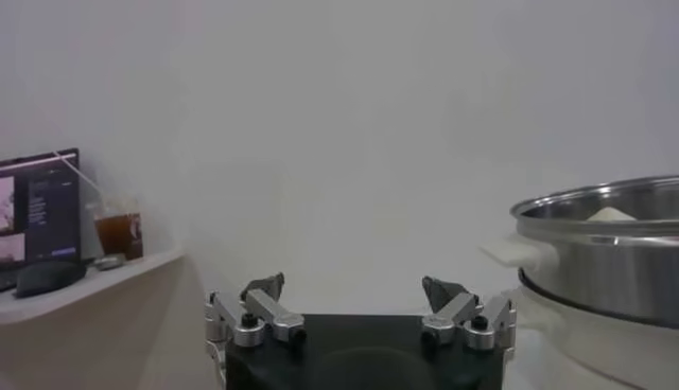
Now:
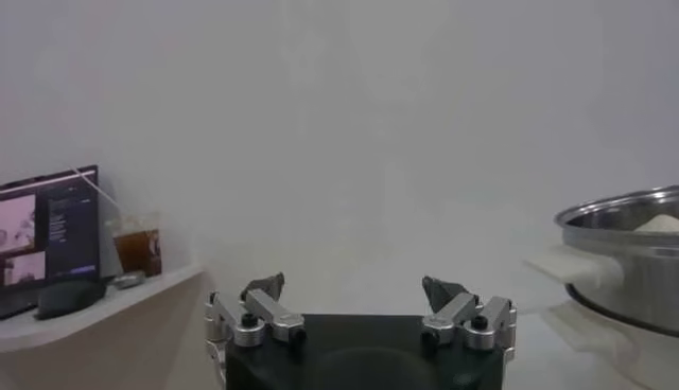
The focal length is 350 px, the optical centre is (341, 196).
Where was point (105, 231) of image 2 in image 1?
[86, 214]
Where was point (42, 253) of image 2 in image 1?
[22, 235]
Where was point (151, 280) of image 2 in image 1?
[132, 262]
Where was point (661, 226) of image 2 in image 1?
[606, 217]
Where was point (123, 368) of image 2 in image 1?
[104, 348]
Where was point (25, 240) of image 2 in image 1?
[4, 221]
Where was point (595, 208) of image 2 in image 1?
[549, 201]
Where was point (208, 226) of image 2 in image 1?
[189, 211]
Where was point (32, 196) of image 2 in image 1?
[11, 178]
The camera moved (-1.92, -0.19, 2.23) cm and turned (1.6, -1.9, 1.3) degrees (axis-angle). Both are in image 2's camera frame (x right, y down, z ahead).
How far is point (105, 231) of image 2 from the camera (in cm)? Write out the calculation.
In image 1: (86, 214)
Lens distortion: small
Corrected for the turn = (86, 214) rotated by (-1.6, 1.9, -1.3) degrees = (103, 229)
Disparity in x = 103 - 105 = -2 px, too small to triangulate
Estimated depth: about 73.6 cm
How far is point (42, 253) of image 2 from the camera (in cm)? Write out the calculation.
In image 1: (22, 235)
Lens distortion: small
Corrected for the turn = (22, 235) rotated by (-1.6, 1.9, -1.3) degrees = (43, 251)
Disparity in y = 251 - 253 = -2 px, too small to triangulate
Estimated depth: about 73.1 cm
